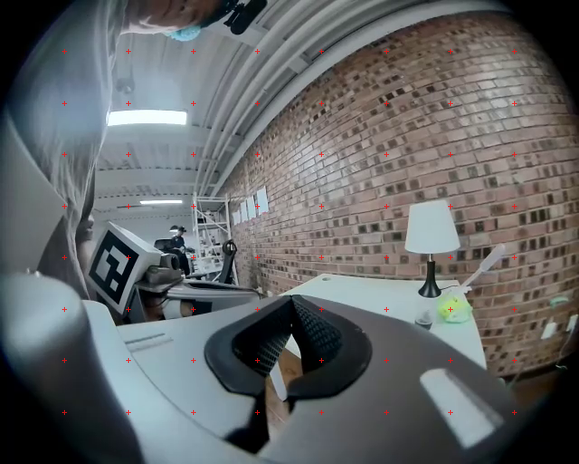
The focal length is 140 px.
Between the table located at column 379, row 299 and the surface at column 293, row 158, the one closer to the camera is the table located at column 379, row 299.
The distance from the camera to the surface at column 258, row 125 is 153.9 cm.
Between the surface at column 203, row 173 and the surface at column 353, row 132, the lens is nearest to the surface at column 353, row 132.
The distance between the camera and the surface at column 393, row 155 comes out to 55.9 cm.
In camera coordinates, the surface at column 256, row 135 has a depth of 158.5 cm.
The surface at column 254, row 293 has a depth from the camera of 14.4 cm.
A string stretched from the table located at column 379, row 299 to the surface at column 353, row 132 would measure 91.5 cm.
